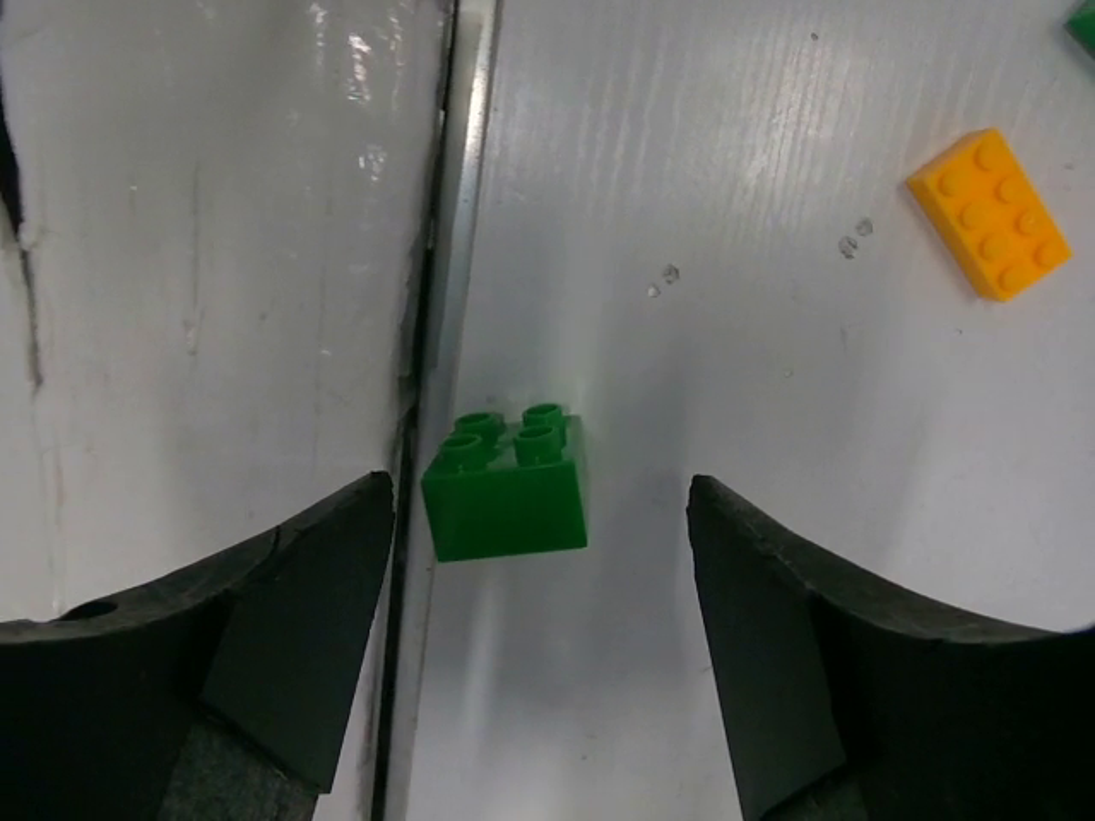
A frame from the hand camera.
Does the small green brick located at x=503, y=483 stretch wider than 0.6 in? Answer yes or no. yes
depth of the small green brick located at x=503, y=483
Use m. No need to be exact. about 0.13 m
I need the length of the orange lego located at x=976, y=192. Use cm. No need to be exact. about 3 cm
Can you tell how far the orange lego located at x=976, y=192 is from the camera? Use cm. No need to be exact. about 14 cm
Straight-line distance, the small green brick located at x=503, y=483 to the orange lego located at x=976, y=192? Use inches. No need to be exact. about 4 in
